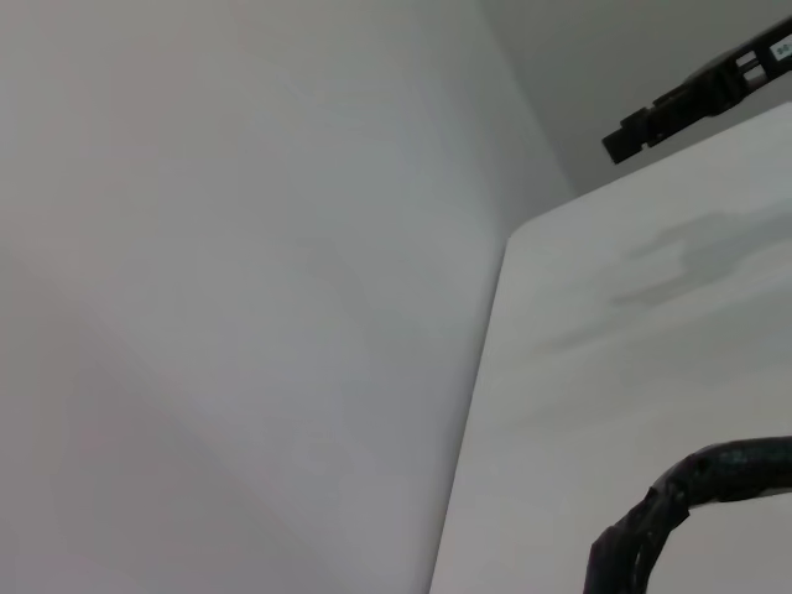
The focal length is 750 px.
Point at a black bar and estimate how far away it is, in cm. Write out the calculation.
Location: (693, 100)
Endpoints: (693, 76), (717, 115)
Apparent span = sqrt((717 - 693)^2 + (115 - 76)^2) = 46 px
Actual span: about 2.8 cm
Depth = focal length * actual span / apparent span = 750 * 2.8 / 46 = 45.7 cm
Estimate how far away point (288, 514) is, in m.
0.417
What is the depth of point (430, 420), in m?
0.584
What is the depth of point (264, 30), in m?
0.549
